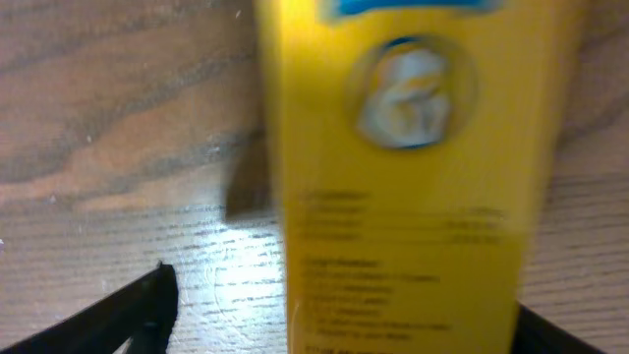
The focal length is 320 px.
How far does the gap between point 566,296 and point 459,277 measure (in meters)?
0.090

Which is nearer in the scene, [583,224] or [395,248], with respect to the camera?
[395,248]

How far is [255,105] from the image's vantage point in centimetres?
10.6

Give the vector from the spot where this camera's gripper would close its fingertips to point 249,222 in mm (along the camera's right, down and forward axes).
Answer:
(-23, -18, 22)

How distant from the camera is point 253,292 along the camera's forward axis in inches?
4.90

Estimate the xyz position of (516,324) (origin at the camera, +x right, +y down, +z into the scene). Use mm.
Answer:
(42, 30, 64)

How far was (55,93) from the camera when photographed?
0.364ft

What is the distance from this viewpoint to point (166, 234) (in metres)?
0.121

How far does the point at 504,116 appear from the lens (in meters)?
0.052

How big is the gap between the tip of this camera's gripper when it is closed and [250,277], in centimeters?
3.7

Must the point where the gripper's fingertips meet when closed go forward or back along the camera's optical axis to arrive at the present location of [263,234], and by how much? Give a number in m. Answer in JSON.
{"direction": "forward", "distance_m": 0.023}

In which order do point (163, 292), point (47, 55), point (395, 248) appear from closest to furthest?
point (395, 248), point (163, 292), point (47, 55)

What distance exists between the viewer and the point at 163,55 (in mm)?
104

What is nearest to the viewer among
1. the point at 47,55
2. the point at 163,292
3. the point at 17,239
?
the point at 163,292

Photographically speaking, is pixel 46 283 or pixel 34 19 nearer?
pixel 34 19

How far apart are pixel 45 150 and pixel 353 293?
0.125 metres

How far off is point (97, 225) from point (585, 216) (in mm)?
176

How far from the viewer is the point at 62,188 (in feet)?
0.395

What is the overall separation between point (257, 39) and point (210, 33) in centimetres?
1.5

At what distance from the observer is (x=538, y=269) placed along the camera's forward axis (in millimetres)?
112

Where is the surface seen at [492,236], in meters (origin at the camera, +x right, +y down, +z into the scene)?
(0.031, 0.011, 0.055)

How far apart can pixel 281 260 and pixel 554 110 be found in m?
0.103

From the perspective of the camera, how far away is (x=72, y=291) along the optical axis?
0.133m

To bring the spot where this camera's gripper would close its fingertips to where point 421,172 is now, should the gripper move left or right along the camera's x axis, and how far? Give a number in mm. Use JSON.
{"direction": "right", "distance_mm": 19}

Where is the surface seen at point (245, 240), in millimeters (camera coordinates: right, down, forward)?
(-25, 24, 119)

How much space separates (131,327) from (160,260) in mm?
56
